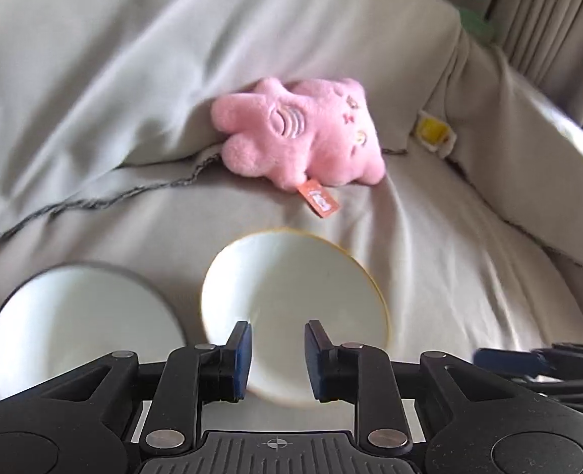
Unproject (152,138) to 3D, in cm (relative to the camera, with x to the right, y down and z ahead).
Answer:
(-15.2, -10.8, 38.3)

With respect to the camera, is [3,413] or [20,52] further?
[20,52]

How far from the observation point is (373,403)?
0.240 ft

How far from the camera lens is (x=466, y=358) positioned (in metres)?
0.386

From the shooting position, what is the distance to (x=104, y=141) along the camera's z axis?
33.8 centimetres

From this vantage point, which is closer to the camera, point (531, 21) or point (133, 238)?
point (133, 238)

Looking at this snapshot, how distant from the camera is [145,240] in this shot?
0.347 m

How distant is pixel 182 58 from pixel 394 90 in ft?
1.345

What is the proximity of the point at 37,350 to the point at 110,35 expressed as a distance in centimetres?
27.2

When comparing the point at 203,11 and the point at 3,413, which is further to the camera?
the point at 203,11

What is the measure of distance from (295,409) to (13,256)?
290 mm

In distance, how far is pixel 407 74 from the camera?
618mm

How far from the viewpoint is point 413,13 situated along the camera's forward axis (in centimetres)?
53.5

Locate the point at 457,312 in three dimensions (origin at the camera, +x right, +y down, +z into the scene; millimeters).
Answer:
(205, 93, 426)

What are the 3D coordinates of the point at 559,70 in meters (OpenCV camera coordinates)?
(0.666, -0.406, 0.687)

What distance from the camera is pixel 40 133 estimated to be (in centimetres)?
28.9

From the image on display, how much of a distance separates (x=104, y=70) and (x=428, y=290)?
424 mm

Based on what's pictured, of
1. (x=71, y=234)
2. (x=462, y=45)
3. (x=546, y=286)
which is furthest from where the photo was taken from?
(x=462, y=45)

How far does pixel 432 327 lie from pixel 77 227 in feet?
1.290

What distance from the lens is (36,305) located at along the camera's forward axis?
0.215 m

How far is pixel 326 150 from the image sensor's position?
44.7 centimetres

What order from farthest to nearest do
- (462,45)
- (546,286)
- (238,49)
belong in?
(462,45) → (546,286) → (238,49)

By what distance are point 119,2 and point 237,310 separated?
29.3 centimetres
